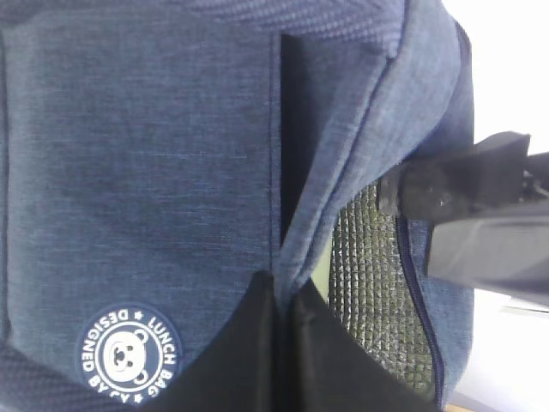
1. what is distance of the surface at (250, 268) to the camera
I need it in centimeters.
13.4 cm.
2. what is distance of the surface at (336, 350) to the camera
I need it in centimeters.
7.9 cm.
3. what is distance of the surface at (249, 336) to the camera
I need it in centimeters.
8.4 cm.
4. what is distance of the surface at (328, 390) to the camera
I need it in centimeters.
6.6 cm.
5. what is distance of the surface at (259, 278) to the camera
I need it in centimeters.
11.0 cm.
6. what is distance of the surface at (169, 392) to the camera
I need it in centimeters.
6.6 cm.
